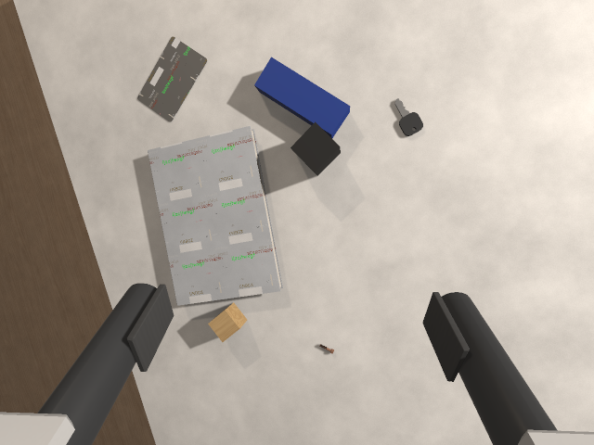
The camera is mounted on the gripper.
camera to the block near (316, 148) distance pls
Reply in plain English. About 0.297m.
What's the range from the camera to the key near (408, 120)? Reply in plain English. Close to 0.313m.
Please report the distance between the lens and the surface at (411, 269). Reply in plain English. Somewhere near 0.324m.
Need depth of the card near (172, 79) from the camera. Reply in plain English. About 0.354m.
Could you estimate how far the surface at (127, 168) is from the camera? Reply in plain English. Somewhere near 0.370m.
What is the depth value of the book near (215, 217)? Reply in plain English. Roughly 0.340m from the viewpoint.
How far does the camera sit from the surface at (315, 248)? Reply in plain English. About 0.339m from the camera.
